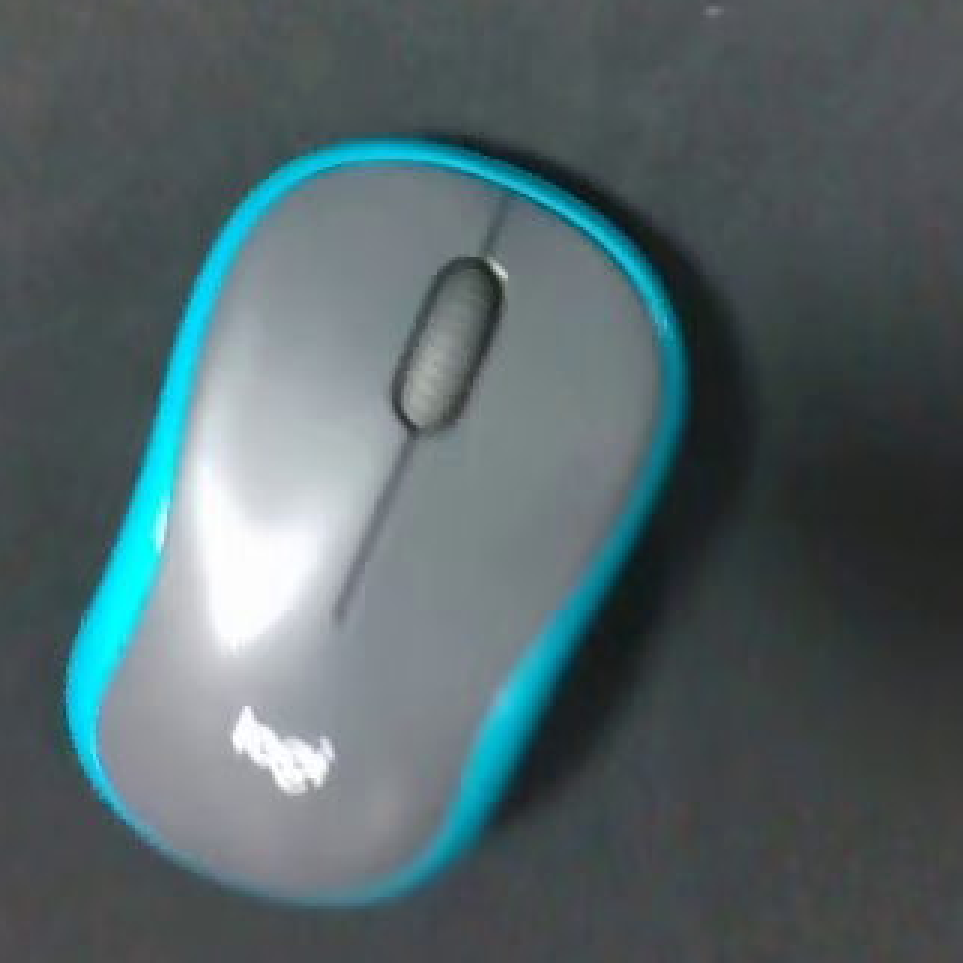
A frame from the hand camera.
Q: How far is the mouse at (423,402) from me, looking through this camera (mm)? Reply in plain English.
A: Measured from the camera, the mouse at (423,402) is 202 millimeters away.
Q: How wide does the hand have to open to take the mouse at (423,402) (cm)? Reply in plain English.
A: Edge to edge, the mouse at (423,402) spans 5.7 centimeters.
